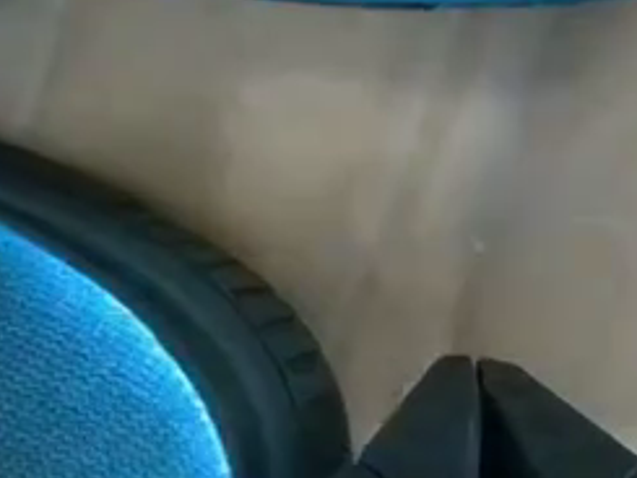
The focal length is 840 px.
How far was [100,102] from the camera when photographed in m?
0.120

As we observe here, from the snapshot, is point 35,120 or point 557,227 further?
point 35,120

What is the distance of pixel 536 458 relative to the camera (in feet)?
0.243

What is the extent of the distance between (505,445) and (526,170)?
35 mm

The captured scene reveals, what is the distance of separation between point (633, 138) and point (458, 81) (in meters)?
0.022

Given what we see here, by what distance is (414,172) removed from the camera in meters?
0.106

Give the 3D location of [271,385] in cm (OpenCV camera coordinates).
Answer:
(-0.6, 1.8, 10.7)

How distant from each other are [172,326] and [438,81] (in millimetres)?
45

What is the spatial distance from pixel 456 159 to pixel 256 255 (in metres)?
0.031

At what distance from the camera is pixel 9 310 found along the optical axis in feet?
0.379

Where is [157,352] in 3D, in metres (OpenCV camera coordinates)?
(-0.020, 0.014, 0.108)

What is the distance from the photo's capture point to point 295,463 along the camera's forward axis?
0.106 metres

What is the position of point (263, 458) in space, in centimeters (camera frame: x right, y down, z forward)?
(-0.6, 2.7, 10.5)

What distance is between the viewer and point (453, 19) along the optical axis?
0.331 ft

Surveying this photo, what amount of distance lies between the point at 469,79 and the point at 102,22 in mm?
51

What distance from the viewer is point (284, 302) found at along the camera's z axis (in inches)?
4.52

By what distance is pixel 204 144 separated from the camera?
11.6cm

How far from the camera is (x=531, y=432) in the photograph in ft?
0.260
